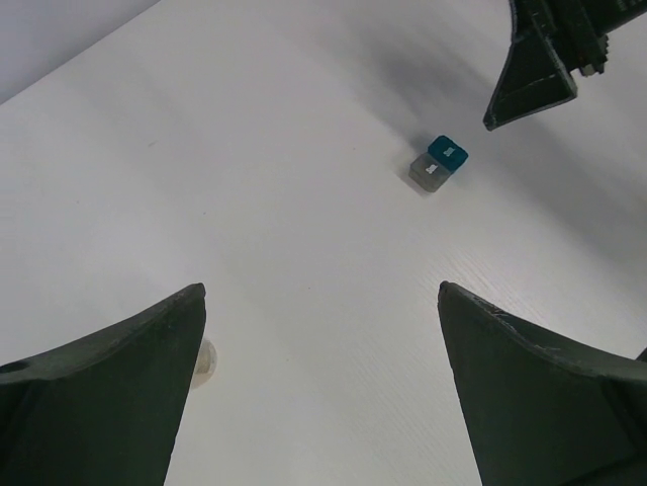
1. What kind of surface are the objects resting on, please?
They are resting on a plain, smooth, whitish-grey surface that looks like a tabletop.
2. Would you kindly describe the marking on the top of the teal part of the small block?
It has a small, light-coloured mark on it.
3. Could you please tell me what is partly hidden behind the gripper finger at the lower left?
A small, pale, rounded object is partly hidden behind the lower-left gripper finger.
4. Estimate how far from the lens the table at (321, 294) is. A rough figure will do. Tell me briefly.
Looks like 16 inches.
